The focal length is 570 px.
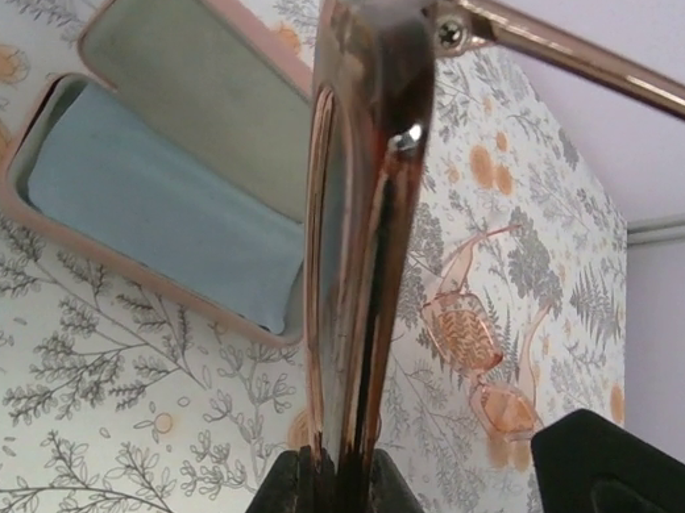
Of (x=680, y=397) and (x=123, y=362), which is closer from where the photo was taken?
(x=123, y=362)

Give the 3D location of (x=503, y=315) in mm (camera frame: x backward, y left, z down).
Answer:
(-507, -142, 52)

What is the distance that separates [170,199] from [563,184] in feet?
1.67

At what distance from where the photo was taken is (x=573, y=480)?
0.12 metres

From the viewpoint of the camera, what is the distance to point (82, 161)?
0.24 m

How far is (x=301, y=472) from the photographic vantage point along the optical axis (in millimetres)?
82

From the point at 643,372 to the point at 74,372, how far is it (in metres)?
0.73

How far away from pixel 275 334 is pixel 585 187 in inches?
21.44

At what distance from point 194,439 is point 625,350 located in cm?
68.7

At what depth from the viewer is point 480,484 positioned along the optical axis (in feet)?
1.45

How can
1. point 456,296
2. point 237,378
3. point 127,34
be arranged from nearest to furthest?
point 127,34 → point 237,378 → point 456,296

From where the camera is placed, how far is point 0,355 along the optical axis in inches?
8.27

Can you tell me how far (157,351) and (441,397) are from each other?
0.769 feet

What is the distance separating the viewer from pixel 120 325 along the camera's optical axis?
24.7 cm

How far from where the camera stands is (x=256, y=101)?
9.73 inches

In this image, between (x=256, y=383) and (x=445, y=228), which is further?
(x=445, y=228)

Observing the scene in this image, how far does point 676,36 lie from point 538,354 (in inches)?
12.87

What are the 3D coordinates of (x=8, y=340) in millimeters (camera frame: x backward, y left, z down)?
(-213, 129, 32)

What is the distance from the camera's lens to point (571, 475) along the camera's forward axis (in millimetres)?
118

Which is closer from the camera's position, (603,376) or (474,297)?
(474,297)

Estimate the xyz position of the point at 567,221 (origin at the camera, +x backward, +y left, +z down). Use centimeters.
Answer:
(-64.9, -25.1, -3.9)

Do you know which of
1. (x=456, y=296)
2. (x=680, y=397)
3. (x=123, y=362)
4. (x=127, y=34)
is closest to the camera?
(x=127, y=34)

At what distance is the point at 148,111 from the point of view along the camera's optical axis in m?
0.26
